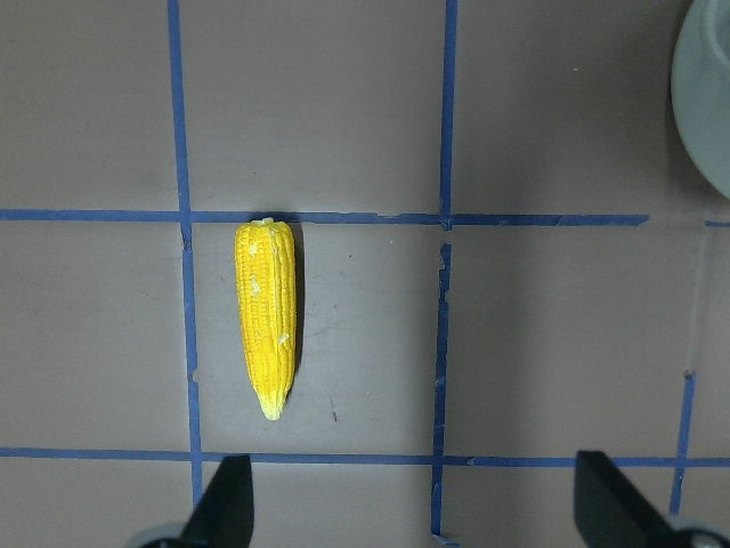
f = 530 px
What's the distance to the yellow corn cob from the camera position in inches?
Looks like 15 inches.
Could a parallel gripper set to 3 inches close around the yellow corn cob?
yep
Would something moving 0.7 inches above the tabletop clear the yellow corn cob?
nope
